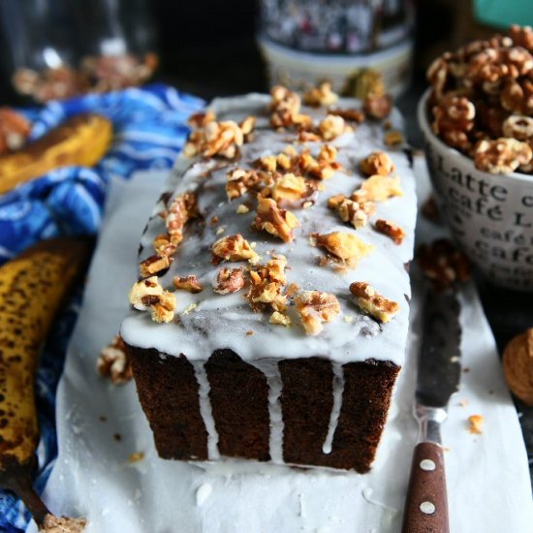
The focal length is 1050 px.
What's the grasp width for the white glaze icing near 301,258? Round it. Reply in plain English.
The span of the white glaze icing near 301,258 from edge to edge is 0.12 m.
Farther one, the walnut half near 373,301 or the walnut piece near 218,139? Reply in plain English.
Out of the walnut half near 373,301 and the walnut piece near 218,139, the one further from the camera is the walnut piece.
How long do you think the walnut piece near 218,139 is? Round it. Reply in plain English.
Tip to tip, the walnut piece near 218,139 measures about 0.04 m.
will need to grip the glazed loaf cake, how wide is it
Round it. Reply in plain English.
To grasp the glazed loaf cake, the gripper must open about 0.12 m.
